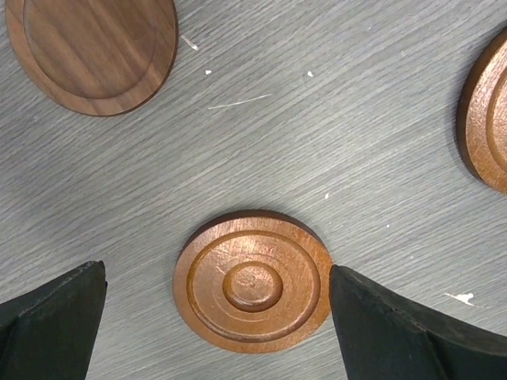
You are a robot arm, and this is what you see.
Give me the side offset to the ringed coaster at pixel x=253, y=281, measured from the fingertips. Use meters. Right: 0.023 m
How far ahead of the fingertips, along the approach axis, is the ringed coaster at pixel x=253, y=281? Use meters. 0.059 m
